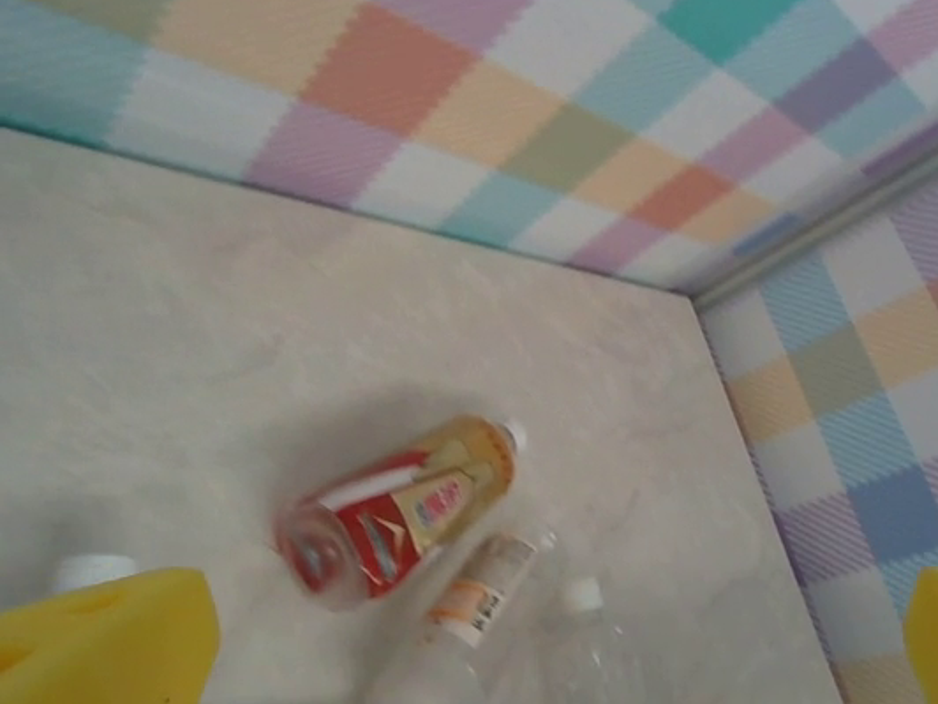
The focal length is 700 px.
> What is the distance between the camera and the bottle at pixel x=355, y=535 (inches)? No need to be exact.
In this image, the depth of the bottle at pixel x=355, y=535 is roughly 14 inches.
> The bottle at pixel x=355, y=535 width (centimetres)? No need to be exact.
Edge to edge, the bottle at pixel x=355, y=535 spans 6 centimetres.
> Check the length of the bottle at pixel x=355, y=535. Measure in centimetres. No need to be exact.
At its longest, the bottle at pixel x=355, y=535 measures roughly 15 centimetres.
